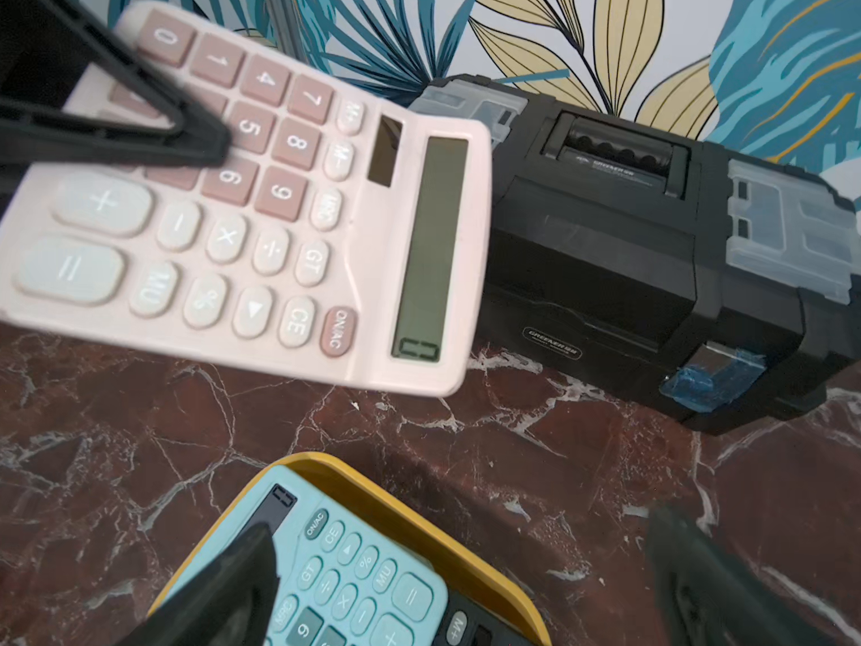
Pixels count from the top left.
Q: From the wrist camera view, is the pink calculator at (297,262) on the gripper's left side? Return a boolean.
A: true
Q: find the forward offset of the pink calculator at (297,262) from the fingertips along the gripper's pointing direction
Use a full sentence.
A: Projected onto the approach axis, the distance from the fingertips to the pink calculator at (297,262) comes to 6.6 cm.
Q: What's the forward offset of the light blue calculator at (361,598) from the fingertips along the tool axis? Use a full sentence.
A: The forward offset of the light blue calculator at (361,598) from the gripper's fingertips along the gripper's pointing direction is 7.1 cm.
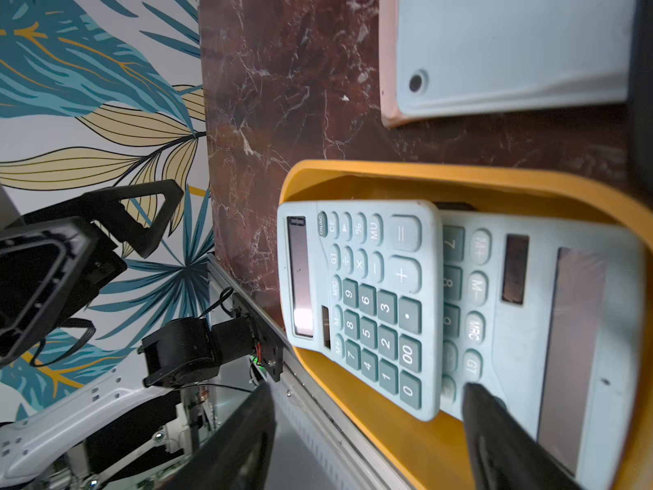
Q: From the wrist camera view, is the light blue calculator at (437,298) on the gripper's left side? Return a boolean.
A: false
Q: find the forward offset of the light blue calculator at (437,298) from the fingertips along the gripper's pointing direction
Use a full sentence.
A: Projected onto the approach axis, the distance from the fingertips to the light blue calculator at (437,298) comes to 5.3 cm.
